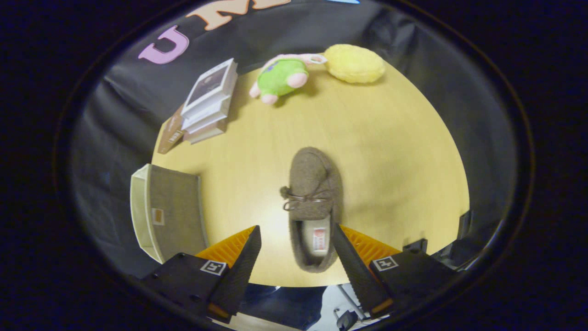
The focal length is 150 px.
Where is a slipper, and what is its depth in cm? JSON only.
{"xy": [313, 194], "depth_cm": 21.5}
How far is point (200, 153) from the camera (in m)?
0.41
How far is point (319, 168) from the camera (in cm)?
23.0
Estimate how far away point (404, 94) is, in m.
0.29
